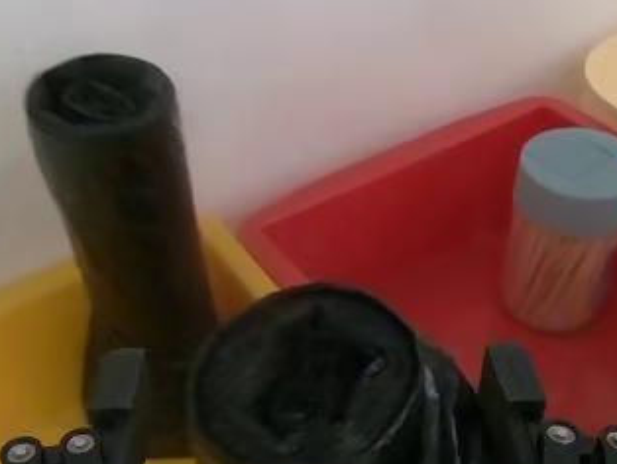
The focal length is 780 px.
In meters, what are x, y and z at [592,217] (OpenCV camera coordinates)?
(0.114, -0.006, 0.315)

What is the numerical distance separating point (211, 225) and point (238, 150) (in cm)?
3.3

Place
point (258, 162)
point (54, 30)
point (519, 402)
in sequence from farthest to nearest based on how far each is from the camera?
point (258, 162) > point (54, 30) > point (519, 402)

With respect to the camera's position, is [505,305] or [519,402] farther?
[505,305]

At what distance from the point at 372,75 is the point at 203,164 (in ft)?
0.287

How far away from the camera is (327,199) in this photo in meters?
0.344

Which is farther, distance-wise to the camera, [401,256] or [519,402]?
[401,256]

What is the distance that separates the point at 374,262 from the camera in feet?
1.248

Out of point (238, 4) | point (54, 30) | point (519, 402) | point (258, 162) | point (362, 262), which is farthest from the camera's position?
point (362, 262)

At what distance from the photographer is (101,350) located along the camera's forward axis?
288mm

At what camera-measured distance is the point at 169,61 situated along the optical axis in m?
0.288

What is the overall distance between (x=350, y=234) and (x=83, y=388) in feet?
0.455

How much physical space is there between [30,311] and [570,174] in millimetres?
224

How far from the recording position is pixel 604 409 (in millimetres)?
327

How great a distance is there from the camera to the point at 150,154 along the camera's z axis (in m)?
0.226

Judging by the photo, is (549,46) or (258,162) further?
(549,46)

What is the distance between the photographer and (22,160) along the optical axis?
0.274 m

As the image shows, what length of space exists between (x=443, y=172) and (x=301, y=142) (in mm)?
75

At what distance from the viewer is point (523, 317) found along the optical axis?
0.361 meters

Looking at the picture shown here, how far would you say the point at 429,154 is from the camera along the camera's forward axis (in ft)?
1.202

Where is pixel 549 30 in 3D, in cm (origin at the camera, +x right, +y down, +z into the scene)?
(12.1, -10.0, 40.0)

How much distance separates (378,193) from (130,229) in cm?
15.0

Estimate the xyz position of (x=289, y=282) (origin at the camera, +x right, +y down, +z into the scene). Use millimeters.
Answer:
(-7, 20, 305)
